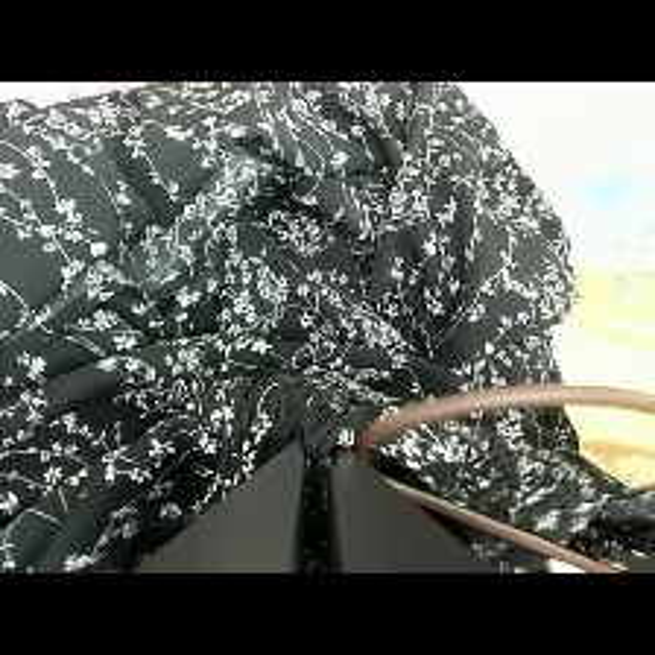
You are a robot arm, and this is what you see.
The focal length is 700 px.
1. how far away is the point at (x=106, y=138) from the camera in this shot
32 cm
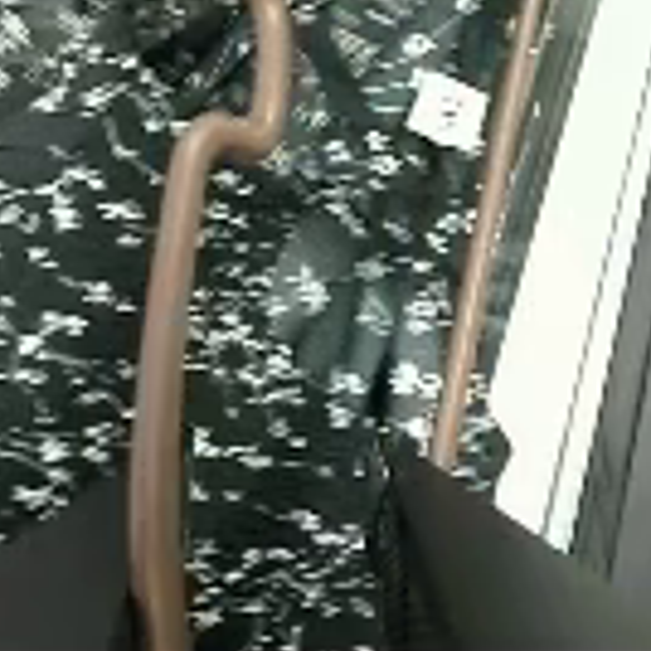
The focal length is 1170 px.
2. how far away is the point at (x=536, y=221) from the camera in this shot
47 cm
